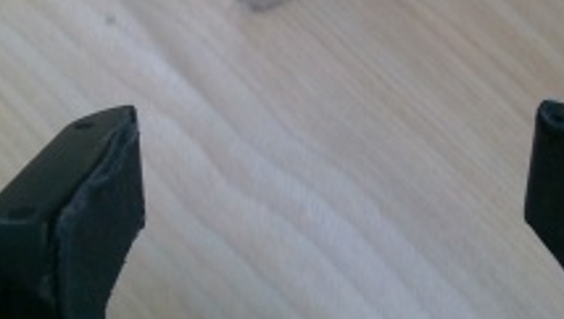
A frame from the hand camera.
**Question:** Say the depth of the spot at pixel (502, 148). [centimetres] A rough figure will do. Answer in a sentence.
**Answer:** I'd estimate 21 cm.

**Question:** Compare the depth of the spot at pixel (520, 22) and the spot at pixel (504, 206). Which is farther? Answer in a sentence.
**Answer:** The more distant is the spot at pixel (520, 22).

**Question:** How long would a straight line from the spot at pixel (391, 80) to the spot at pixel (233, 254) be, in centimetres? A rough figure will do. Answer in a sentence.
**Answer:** It comes to 9 cm.

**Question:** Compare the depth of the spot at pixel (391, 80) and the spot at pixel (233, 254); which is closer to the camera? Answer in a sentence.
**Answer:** The spot at pixel (233, 254) is closest.

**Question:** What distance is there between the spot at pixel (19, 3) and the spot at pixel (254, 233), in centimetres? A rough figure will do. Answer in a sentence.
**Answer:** I get 11 cm.

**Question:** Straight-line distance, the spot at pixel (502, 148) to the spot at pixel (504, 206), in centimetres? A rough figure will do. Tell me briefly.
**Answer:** Estimated: 2 cm.

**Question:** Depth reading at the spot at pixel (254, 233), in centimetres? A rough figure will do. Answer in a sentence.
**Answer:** I'd estimate 18 cm.

